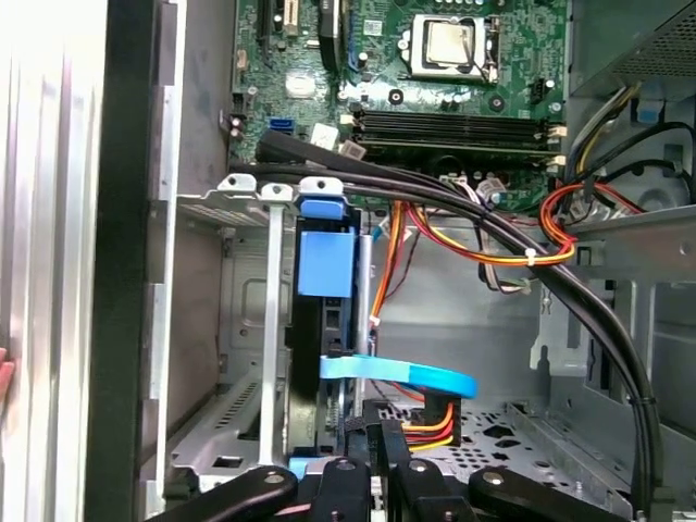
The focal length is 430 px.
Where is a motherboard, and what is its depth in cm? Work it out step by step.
Position in the image: (438, 87)
Opposite edges: (232, 97), (564, 106)
Span in the image = sqrt((564 - 232)**2 + (106 - 97)**2) = 332 px
Physical span ~ 24.2 cm
Distance from the camera = focal length * physical span / span in the image = 430 * 24.2 / 332 = 31.3 cm
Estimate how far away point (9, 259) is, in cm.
33.1
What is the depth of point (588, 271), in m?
0.277
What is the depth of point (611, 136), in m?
0.325
